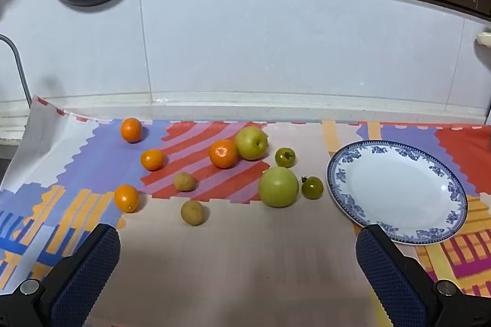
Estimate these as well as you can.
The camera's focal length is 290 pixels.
the larger apple @ (251, 140), width
0.047 meters
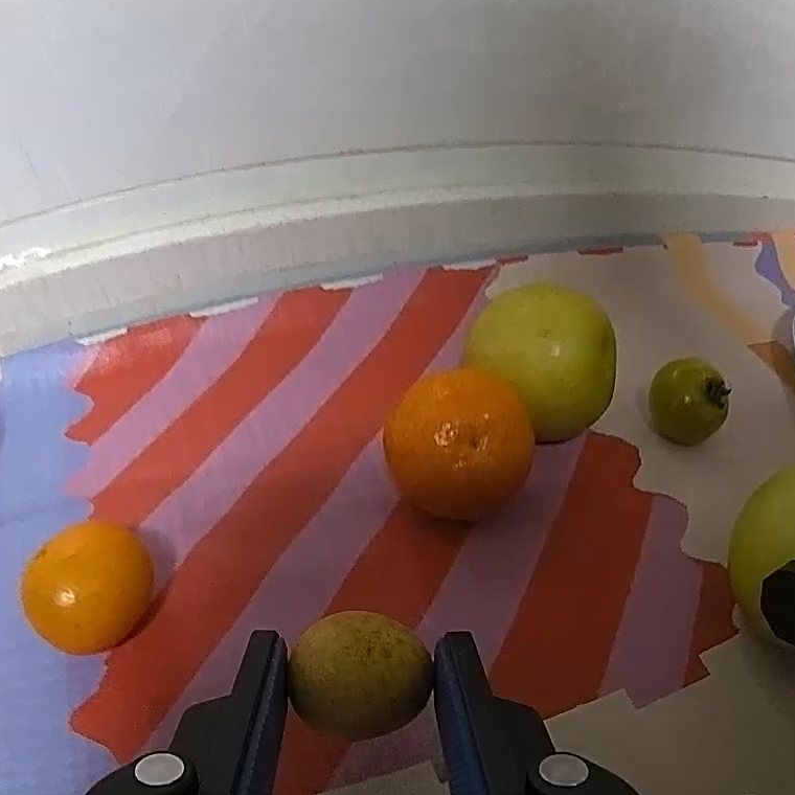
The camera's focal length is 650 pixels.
the orange @ (457, 439), width
0.039 meters
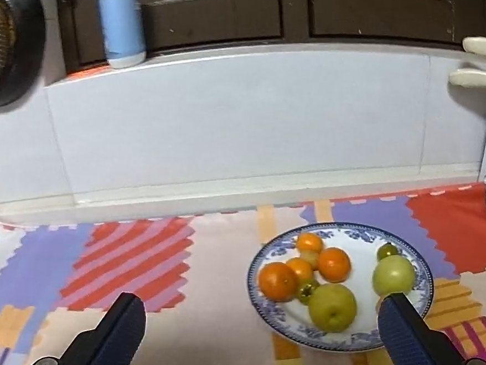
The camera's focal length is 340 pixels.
the yellow-green fruit @ (332, 304), width
0.047 meters
